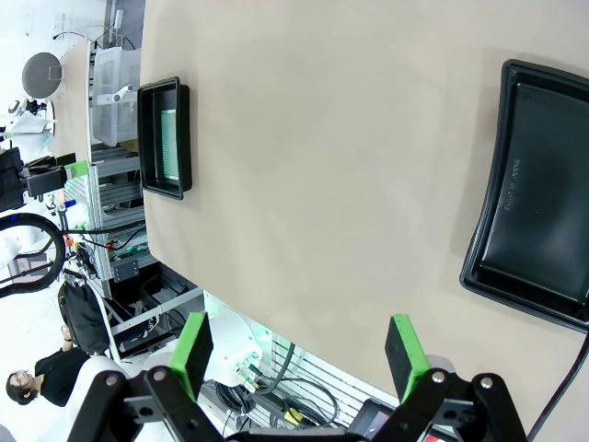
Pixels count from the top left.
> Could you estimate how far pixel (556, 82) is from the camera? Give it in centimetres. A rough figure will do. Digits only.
17
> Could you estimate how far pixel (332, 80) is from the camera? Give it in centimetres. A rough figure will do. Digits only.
31
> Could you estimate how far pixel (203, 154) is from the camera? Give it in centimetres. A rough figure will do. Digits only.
47
